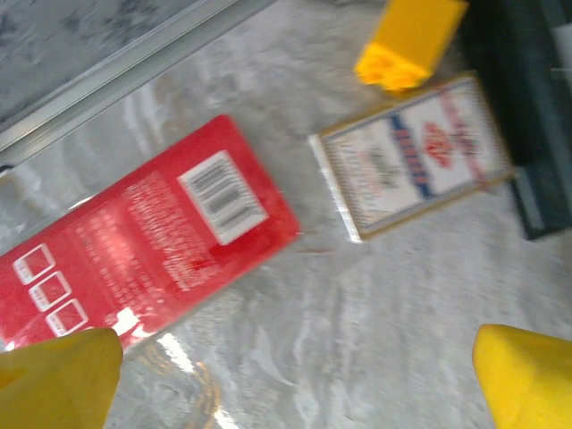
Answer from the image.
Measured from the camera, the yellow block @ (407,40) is 16.4cm away.
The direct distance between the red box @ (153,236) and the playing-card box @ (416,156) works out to 14.0cm.
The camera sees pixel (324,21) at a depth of 19.3cm.
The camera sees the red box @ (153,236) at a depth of 17.8cm.
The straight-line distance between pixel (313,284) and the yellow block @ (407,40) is 13.1cm.
